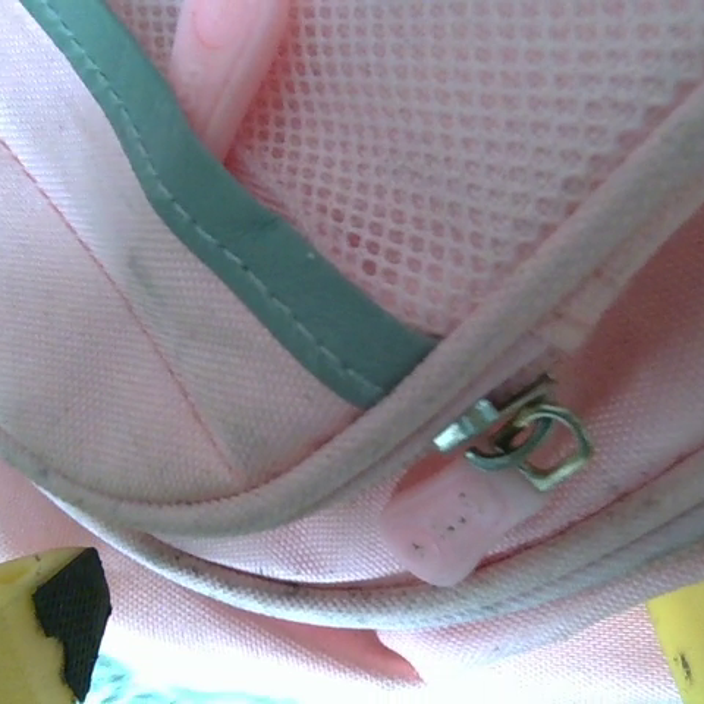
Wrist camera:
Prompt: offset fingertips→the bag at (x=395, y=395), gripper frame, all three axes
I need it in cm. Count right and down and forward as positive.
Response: (0.2, -3.7, -0.8)

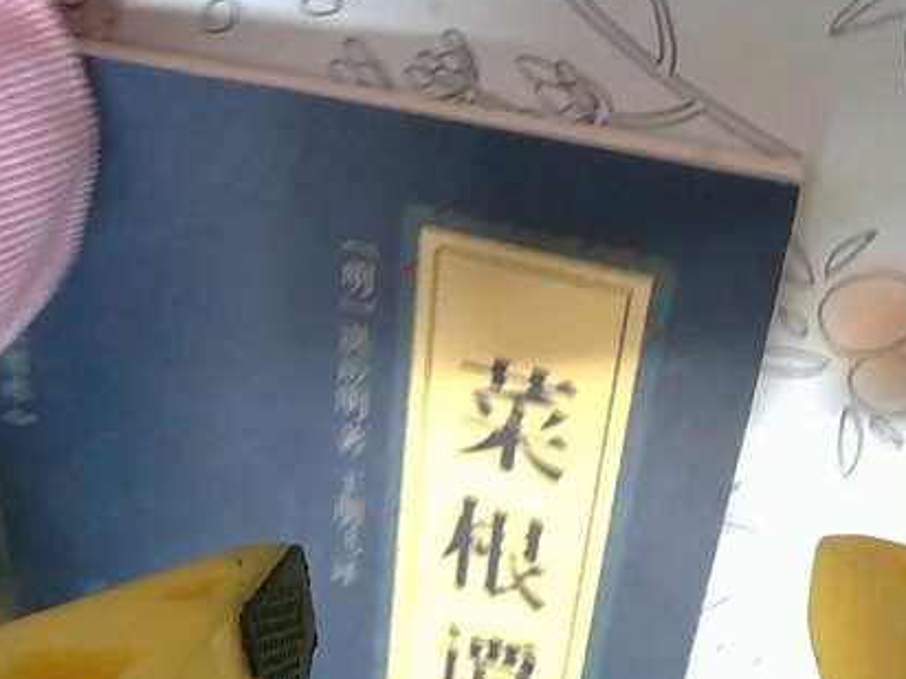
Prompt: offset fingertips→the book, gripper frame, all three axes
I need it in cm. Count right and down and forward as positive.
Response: (-1.5, -1.2, 3.0)

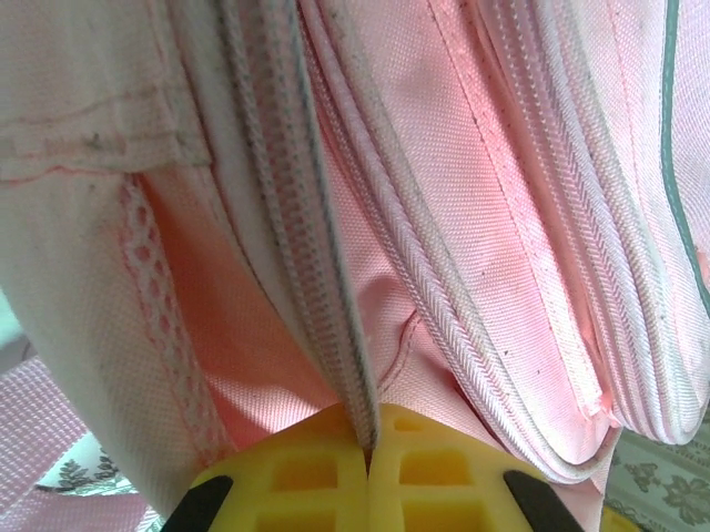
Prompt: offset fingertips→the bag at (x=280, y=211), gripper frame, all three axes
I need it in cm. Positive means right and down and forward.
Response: (-1.5, -4.8, 0.2)

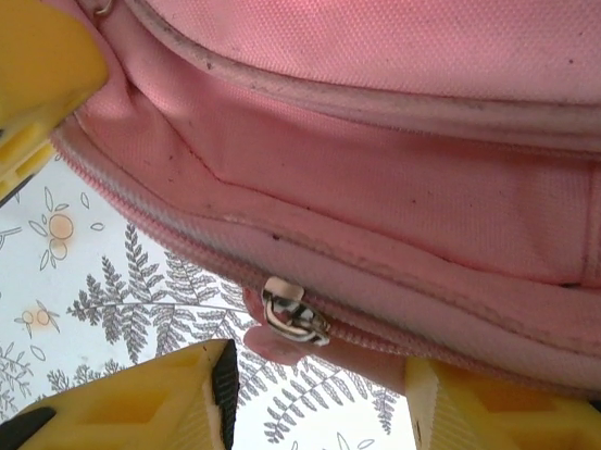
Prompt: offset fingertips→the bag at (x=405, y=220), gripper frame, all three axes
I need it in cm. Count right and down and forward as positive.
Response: (1.7, -3.2, 0.3)

